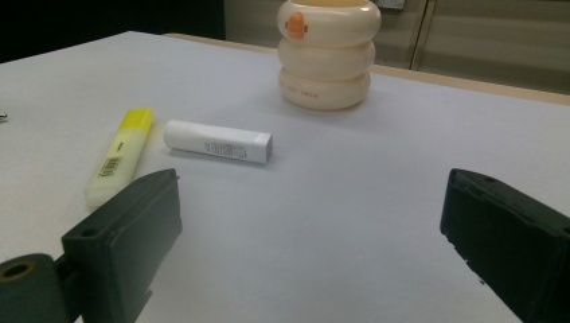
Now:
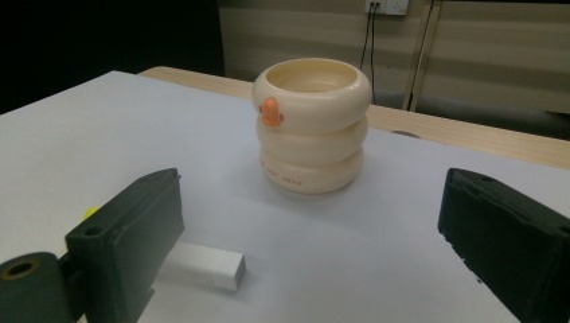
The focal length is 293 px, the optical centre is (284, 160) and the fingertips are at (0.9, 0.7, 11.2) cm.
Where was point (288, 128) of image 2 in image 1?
[309, 42]
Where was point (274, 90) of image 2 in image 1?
[299, 8]
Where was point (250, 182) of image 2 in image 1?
[269, 103]
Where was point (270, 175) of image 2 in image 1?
[289, 93]
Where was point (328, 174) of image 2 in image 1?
[341, 89]
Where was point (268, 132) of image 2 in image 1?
[290, 49]
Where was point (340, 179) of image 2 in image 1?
[351, 97]
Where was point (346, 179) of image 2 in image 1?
[356, 98]
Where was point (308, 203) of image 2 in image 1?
[323, 117]
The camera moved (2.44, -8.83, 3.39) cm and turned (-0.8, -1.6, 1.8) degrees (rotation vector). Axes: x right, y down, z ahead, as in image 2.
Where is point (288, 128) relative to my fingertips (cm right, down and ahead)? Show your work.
Match in image 1: (309, 42)
Lens distortion: small
Without the rotation = (309, 42) rotated by (0.8, 1.6, -1.8) degrees = (314, 36)
Shift in y = 36 - 128 = -92 px
Pixels from centre = 36 - 160 = -124 px
Depth = (focal length * move down - pixels from centre * move ahead) / shift = (293 * (-8.83) - (-124) * 3.39) / (-92) = (-2587.19 - (-420.36)) / (-92) = -2166.83 / (-92) = 23.6 cm
Right of the camera = (x - centre x) * depth / focal length = (288 - 284) * 23.6 / 293 = 0.3 cm
Down from the camera = (y - centre y) * depth / focal length = (128 - 160) * 23.6 / 293 = -2.6 cm
Offset = (right, down, depth) - fingertips = (0.3, -2.6, 23.6) - (0.9, 0.7, 11.2) = (-0.6, -3.3, 12.4) cm
Between the fingers? no
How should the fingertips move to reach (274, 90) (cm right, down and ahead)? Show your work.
Match in image 1: (299, 8)
Lens distortion: small
Without the rotation = (299, 8) rotated by (0.8, 1.6, -1.8) degrees = (302, 2)
Shift in y = 2 - 90 = -88 px
Pixels from centre = 2 - 160 = -158 px
Depth = (focal length * move down - pixels from centre * move ahead) / shift = (293 * (-8.83) - (-158) * 3.39) / (-88) = (-2587.19 - (-535.62)) / (-88) = -2051.57 / (-88) = 23.3 cm
Right of the camera = (x - centre x) * depth / focal length = (274 - 284) * 23.3 / 293 = -0.8 cm
Down from the camera = (y - centre y) * depth / focal length = (90 - 160) * 23.3 / 293 = -5.6 cm
Offset = (right, down, depth) - fingertips = (-0.8, -5.6, 23.3) - (0.9, 0.7, 11.2) = (-1.7, -6.3, 12.1) cm
Between the fingers? no
